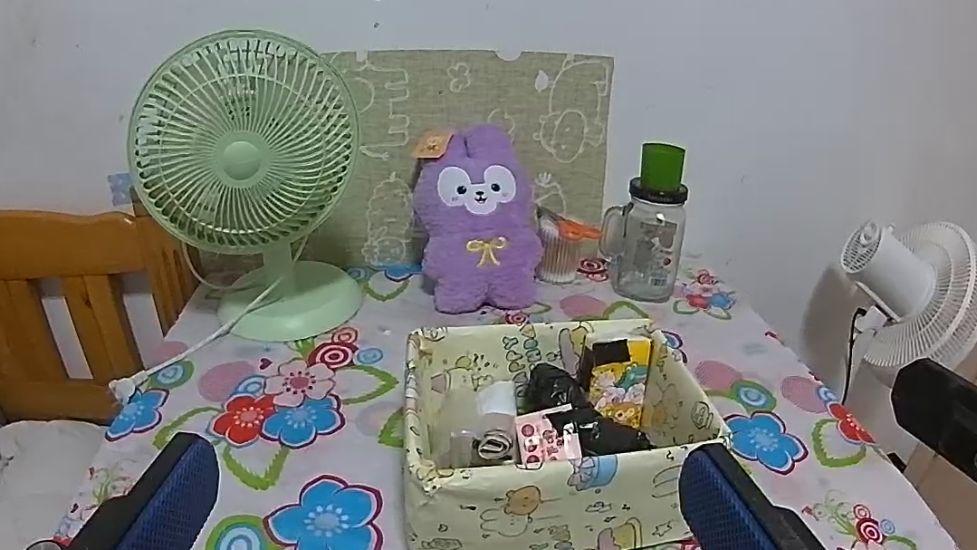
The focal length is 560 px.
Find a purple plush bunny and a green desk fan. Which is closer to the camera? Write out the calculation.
Purple plush bunny: pixel (478, 223), depth ≈ 61.9 cm
Green desk fan: pixel (250, 188), depth ≈ 46.6 cm
Compare the depths: 46.6 < 61.9
Closer to the camera: green desk fan
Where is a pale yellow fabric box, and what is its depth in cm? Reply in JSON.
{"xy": [556, 520], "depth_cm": 29.9}
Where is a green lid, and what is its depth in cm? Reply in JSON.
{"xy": [663, 167], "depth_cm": 59.3}
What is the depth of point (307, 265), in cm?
70.3
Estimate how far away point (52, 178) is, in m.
0.65
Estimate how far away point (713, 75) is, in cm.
67.7
